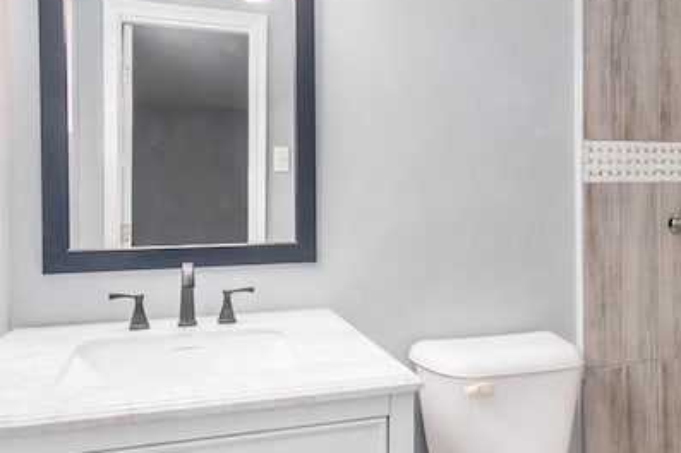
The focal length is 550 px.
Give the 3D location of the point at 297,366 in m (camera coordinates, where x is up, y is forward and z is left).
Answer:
(-0.28, 1.12, 0.09)

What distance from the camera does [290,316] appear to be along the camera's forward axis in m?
1.52

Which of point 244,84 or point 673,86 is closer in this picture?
point 244,84

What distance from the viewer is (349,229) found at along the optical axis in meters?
1.62

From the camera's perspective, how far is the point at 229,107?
150cm

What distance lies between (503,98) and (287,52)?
2.32ft

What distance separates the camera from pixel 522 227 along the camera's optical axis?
5.89ft

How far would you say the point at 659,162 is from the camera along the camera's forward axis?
6.30ft

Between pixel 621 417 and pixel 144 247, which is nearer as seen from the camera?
pixel 144 247

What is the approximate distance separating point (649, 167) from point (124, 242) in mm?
1707

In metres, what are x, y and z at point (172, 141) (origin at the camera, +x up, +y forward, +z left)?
(0.23, 1.46, 0.45)

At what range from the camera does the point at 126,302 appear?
1.45m

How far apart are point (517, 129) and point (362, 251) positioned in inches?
25.4

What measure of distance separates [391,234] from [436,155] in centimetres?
28

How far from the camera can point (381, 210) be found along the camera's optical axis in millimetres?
1648

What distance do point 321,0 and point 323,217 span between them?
0.62 meters

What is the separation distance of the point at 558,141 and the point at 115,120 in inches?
53.5

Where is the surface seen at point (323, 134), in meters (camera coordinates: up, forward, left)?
(0.27, 1.58, 0.05)

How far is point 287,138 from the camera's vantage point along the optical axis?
5.08ft

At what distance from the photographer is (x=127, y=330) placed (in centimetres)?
136

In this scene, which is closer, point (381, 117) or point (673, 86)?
point (381, 117)
